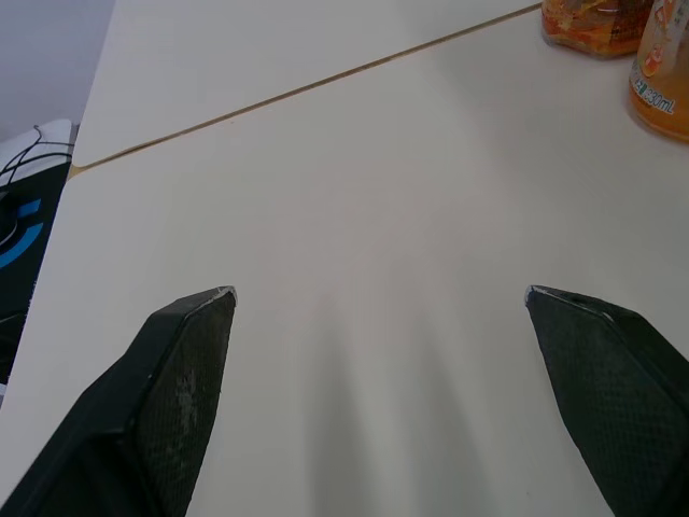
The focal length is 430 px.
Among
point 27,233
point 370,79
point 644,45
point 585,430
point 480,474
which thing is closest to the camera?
point 585,430

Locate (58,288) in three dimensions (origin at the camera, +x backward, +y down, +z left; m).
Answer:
(-0.213, 0.015, 0.147)

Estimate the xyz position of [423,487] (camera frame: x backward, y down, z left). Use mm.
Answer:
(-122, 66, -22)

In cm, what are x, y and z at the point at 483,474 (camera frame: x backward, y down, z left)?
(-11.9, 6.1, -3.9)

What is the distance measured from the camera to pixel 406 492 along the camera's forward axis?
12.3 cm

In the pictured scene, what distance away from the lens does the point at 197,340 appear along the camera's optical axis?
7.6 centimetres

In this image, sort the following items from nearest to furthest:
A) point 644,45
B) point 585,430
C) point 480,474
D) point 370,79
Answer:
1. point 585,430
2. point 480,474
3. point 644,45
4. point 370,79

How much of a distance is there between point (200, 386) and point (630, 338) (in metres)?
0.07

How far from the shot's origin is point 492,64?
22.4cm

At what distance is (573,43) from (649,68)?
54 mm

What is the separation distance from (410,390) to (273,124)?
0.17 meters

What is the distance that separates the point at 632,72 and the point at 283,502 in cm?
21.3

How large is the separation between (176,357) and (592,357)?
0.07 metres

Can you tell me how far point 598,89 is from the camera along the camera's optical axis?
0.20m

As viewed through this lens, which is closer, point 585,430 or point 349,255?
point 585,430

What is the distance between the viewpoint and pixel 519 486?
11.3cm

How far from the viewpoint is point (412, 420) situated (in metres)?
0.13

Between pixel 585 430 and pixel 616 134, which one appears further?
pixel 616 134

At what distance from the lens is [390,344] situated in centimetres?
15.0

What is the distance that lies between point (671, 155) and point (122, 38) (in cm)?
41.5

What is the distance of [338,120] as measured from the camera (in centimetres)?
23.1

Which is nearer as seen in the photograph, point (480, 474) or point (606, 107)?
point (480, 474)

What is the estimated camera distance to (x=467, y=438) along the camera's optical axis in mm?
126
